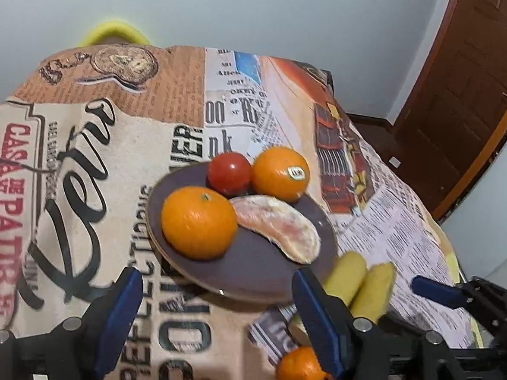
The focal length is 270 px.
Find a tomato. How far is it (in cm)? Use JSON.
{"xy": [228, 172], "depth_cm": 27.7}
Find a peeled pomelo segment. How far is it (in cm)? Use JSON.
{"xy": [281, 227], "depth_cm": 25.6}
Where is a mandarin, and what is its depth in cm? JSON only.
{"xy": [199, 222], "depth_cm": 20.1}
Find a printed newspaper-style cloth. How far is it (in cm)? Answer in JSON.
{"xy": [67, 183], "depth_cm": 23.3}
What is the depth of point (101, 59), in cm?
38.1
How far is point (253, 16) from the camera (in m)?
1.058
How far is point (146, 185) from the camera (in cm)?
29.1
